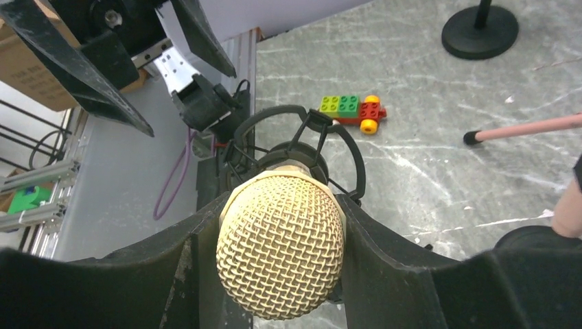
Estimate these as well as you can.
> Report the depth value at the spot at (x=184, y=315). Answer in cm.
The depth is 8.2 centimetres.
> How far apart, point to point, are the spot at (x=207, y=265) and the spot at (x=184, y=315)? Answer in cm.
About 2.2 centimetres apart.
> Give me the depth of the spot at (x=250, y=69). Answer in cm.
It's 68.5 centimetres away.
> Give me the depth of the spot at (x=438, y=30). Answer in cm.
It's roughly 55.1 centimetres from the lens.
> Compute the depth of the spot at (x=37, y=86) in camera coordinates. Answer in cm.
I'd estimate 81.0 centimetres.
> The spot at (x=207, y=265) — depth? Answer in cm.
About 10.3 centimetres.
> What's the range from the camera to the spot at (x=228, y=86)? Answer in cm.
Close to 68.7 centimetres.
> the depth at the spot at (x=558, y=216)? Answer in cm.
Looks like 26.8 centimetres.
